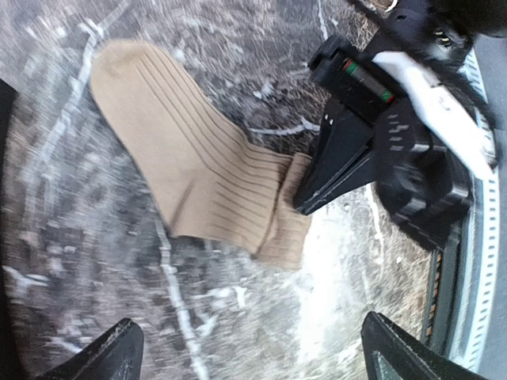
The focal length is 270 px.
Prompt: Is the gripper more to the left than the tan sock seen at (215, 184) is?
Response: no

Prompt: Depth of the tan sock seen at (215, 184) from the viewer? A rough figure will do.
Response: 20 centimetres

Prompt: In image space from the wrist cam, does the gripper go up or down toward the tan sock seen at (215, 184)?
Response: up

